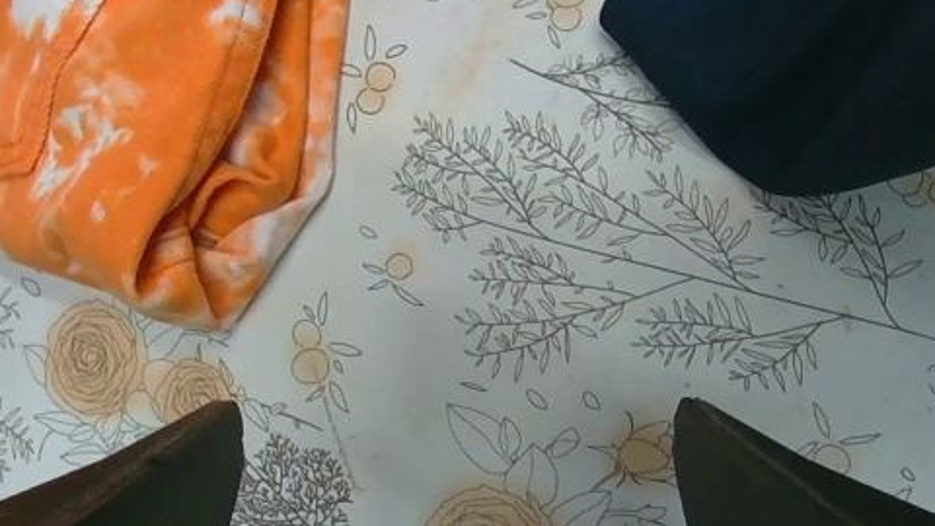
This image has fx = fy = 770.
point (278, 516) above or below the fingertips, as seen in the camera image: Below.
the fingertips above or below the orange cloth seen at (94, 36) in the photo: Below.
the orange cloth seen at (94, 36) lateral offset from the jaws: 10.5 cm left.
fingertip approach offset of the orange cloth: 12.0 cm.
